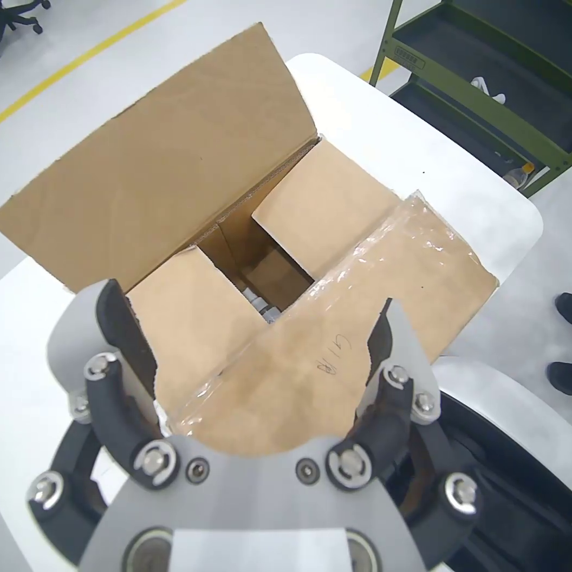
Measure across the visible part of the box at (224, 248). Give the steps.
Actual size ≈ 25.2 cm
Edge pixels: (119, 114), (294, 338)
Size in pixels = √((294 - 119)² + (338 - 114)²) = 284 px
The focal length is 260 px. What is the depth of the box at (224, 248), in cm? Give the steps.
Distance from the camera = focal length · actual size / size in pixels = 260 · 25.2 / 284 = 23.1 cm
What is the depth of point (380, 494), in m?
0.05
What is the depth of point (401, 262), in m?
0.23
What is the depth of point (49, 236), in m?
0.23
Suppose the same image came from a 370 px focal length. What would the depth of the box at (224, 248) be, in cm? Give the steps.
Distance from the camera = focal length · actual size / size in pixels = 370 · 25.2 / 284 = 32.8 cm
